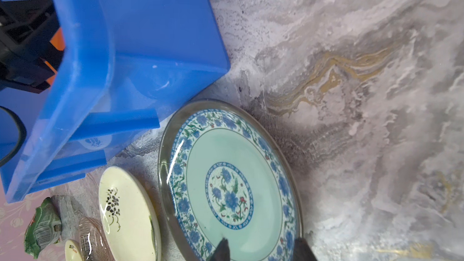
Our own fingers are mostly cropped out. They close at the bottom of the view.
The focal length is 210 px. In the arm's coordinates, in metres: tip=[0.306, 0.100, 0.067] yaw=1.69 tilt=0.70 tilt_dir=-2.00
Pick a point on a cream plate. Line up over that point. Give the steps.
Cream plate: at (129, 220)
Where the gripper would land: (297, 212)
Error right in the picture ≈ -0.259 m
Error up in the picture ≈ -0.091 m
Picture right, in the arm's axes = (cos(yaw), sin(yaw)) = (cos(1.69), sin(1.69)) = (-0.119, 0.993)
Picture up, in the arm's axes = (-sin(yaw), cos(yaw)) = (-0.993, -0.119)
Move = error right × picture right + error up × picture up = -0.259 × (-0.119, 0.993) + (-0.091) × (-0.993, -0.119) = (0.121, -0.246) m
New position = tip + move = (0.306, 0.100) + (0.121, -0.246) = (0.427, -0.146) m
Length of the move = √(0.121² + (-0.246)²) = 0.274 m
Lined up to begin with (within 0.02 m)? 0.274 ≥ 0.02, so no
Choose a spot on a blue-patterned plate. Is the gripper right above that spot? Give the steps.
Blue-patterned plate: at (227, 183)
Where the gripper would land: (297, 212)
Error right in the picture ≈ -0.070 m
Error up in the picture ≈ -0.001 m
Picture right, in the arm's axes = (cos(yaw), sin(yaw)) = (cos(1.69), sin(1.69)) = (-0.119, 0.993)
Picture up, in the arm's axes = (-sin(yaw), cos(yaw)) = (-0.993, -0.119)
Move = error right × picture right + error up × picture up = -0.070 × (-0.119, 0.993) + (-0.001) × (-0.993, -0.119) = (0.009, -0.069) m
New position = tip + move = (0.306, 0.100) + (0.009, -0.069) = (0.315, 0.031) m
Length of the move = √(0.009² + (-0.069)²) = 0.070 m
Lined up (within 0.02 m)? 0.070 ≥ 0.02, so no
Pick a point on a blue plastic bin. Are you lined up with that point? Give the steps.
Blue plastic bin: at (146, 52)
Where the gripper would land: (297, 212)
Error right in the picture ≈ -0.053 m
Error up in the picture ≈ 0.084 m
Picture right, in the arm's axes = (cos(yaw), sin(yaw)) = (cos(1.69), sin(1.69)) = (-0.119, 0.993)
Picture up, in the arm's axes = (-sin(yaw), cos(yaw)) = (-0.993, -0.119)
Move = error right × picture right + error up × picture up = -0.053 × (-0.119, 0.993) + 0.084 × (-0.993, -0.119) = (-0.077, -0.063) m
New position = tip + move = (0.306, 0.100) + (-0.077, -0.063) = (0.229, 0.037) m
Length of the move = √((-0.077)² + (-0.063)²) = 0.099 m
Lined up (within 0.02 m)? 0.099 ≥ 0.02, so no
